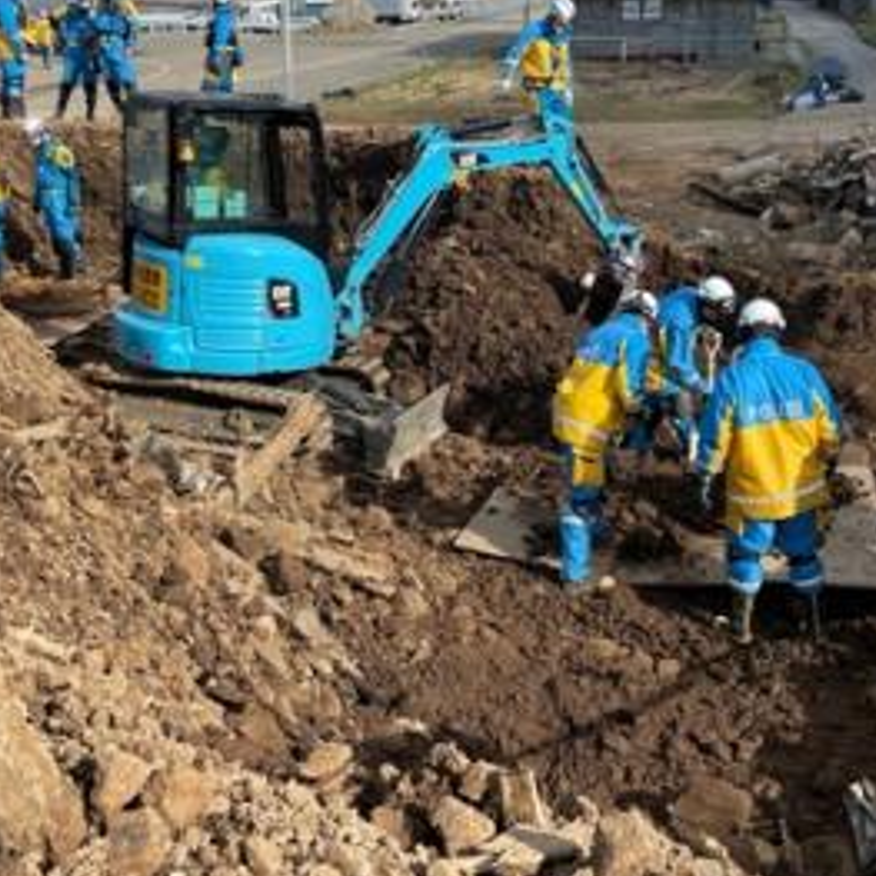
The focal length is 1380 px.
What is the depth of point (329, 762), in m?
5.426
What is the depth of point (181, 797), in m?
4.209
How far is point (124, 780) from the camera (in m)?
4.141
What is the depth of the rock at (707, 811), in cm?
603.1
